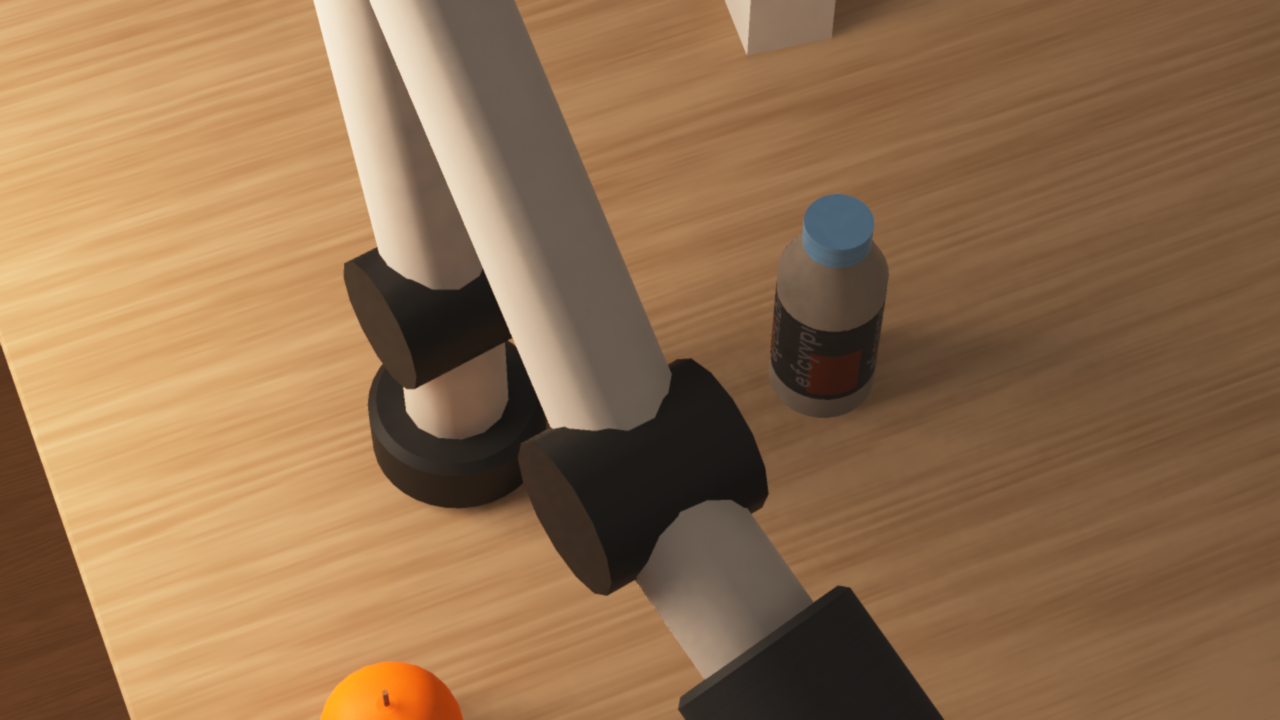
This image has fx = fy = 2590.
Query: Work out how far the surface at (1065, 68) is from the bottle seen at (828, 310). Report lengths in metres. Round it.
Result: 0.26 meters
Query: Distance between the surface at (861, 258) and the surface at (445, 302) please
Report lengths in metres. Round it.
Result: 0.18 meters
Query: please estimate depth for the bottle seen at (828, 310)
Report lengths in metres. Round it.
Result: 1.12 meters
